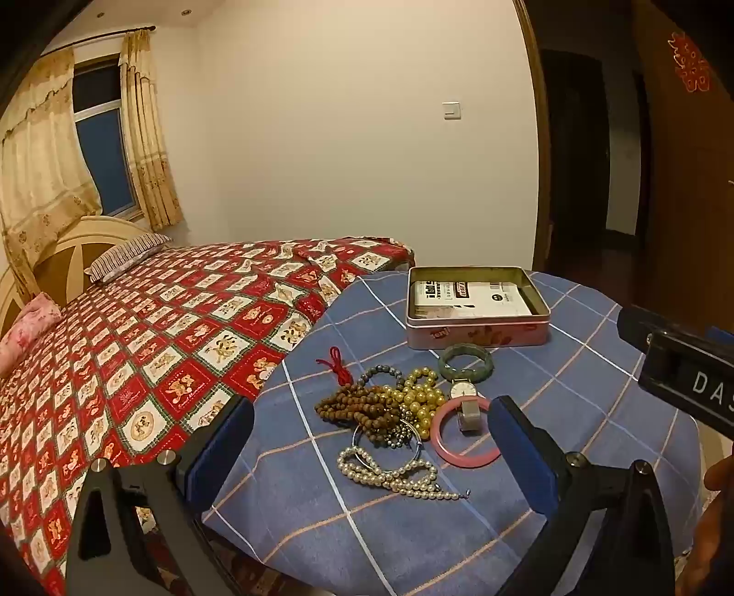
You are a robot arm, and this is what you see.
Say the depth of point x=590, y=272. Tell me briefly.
Depth: 5.6 ft.

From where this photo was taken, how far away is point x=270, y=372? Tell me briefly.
Its depth is about 1.3 ft.

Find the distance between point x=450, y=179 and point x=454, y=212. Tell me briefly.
That's roughly 0.6 ft.

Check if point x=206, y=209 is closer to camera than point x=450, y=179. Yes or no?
no

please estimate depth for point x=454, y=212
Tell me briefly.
Roughly 4.7 ft.

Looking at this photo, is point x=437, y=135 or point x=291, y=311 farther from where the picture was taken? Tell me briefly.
Point x=437, y=135 is farther.

